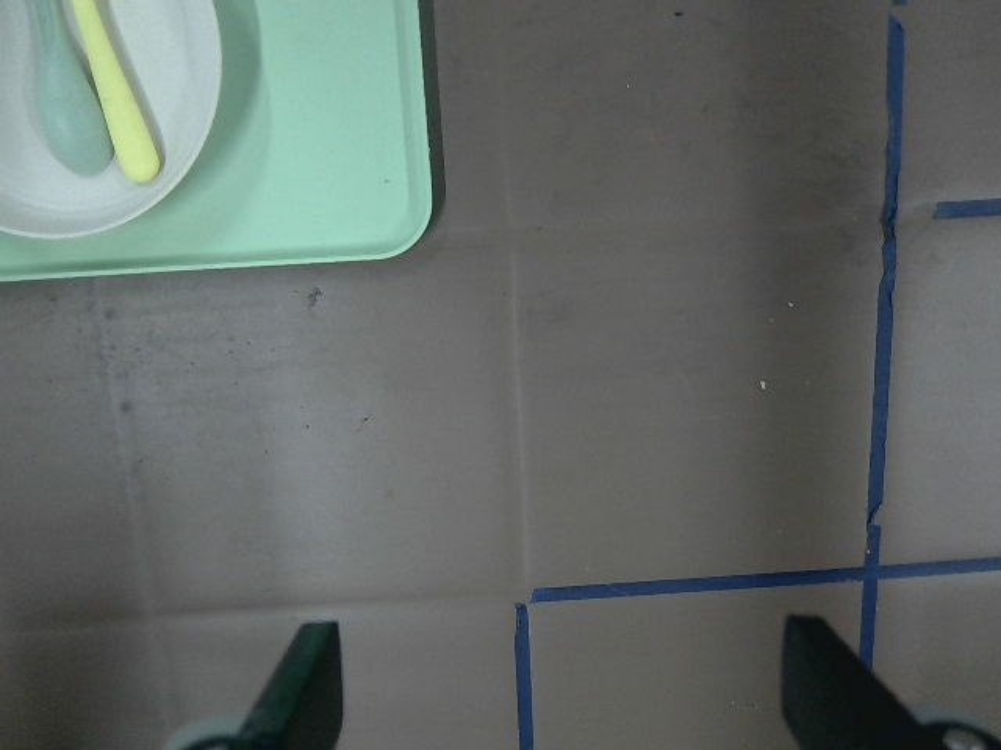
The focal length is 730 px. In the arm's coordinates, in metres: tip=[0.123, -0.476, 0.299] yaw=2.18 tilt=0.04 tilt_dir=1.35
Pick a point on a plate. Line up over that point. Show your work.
Plate: pixel (168, 46)
Where the gripper would land: (512, 405)
Error right in the image ≈ -0.189 m
Error up in the image ≈ 0.213 m
Image right, in the arm's axes = (cos(yaw), sin(yaw)) = (cos(2.18), sin(2.18)) = (-0.572, 0.820)
Image up, in the arm's axes = (-sin(yaw), cos(yaw)) = (-0.820, -0.572)
Move = error right * image right + error up * image up = -0.189 * (-0.572, 0.820) + 0.213 * (-0.820, -0.572) = (-0.067, -0.277) m
Target = tip + move = (0.123, -0.476) + (-0.067, -0.277) = (0.056, -0.753) m
Length of the move = sqrt((-0.067)^2 + (-0.277)^2) = 0.285 m
Lined up to begin with (within 0.02 m)? 0.285 >= 0.02, so no
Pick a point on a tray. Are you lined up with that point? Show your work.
Tray: pixel (310, 172)
Where the gripper would land: (512, 405)
Error right in the image ≈ -0.115 m
Error up in the image ≈ 0.144 m
Image right, in the arm's axes = (cos(yaw), sin(yaw)) = (cos(2.18), sin(2.18)) = (-0.572, 0.820)
Image up, in the arm's axes = (-sin(yaw), cos(yaw)) = (-0.820, -0.572)
Move = error right * image right + error up * image up = -0.115 * (-0.572, 0.820) + 0.144 * (-0.820, -0.572) = (-0.052, -0.177) m
Target = tip + move = (0.123, -0.476) + (-0.052, -0.177) = (0.071, -0.653) m
Length of the move = sqrt((-0.052)^2 + (-0.177)^2) = 0.184 m
Lined up (within 0.02 m)? 0.184 >= 0.02, so no
